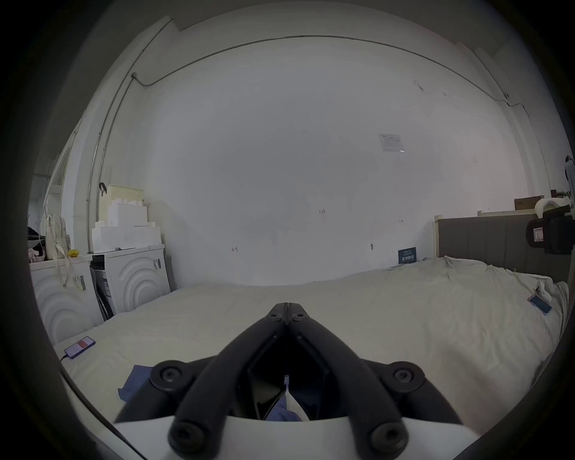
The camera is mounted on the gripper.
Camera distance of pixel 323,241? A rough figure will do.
1.15 metres
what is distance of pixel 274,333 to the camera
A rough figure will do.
0.07 metres
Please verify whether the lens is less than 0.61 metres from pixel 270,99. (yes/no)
no
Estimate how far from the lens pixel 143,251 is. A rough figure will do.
0.89 metres
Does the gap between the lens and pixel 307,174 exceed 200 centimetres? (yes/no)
no
